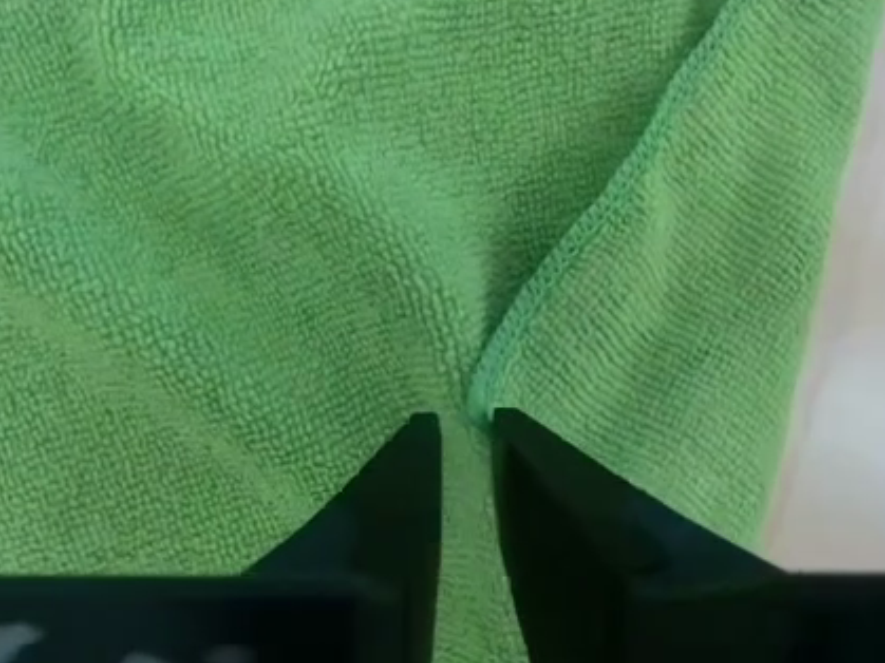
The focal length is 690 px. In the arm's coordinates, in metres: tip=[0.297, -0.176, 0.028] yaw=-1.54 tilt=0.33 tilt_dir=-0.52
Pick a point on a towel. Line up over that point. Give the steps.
Towel: pixel (461, 404)
Where the gripper would land: (429, 412)
Offset right in the picture: about 0.006 m
Offset up in the picture: about 0.002 m
Picture right, in the arm's axes = (cos(yaw), sin(yaw)) = (cos(-1.54), sin(-1.54)) = (0.031, -1.000)
Picture up, in the arm's axes = (-sin(yaw), cos(yaw)) = (1.000, 0.031)
Move = offset right * picture right + offset up * picture up = 0.006 * (0.031, -1.000) + 0.002 * (1.000, 0.031) = (0.002, -0.006) m
Goal = tip + move = (0.297, -0.176) + (0.002, -0.006) = (0.299, -0.182) m
Length of the move = sqrt(0.002^2 + (-0.006)^2) = 0.006 m
Already lined up (within 0.02 m)? 0.006 < 0.02, so yes
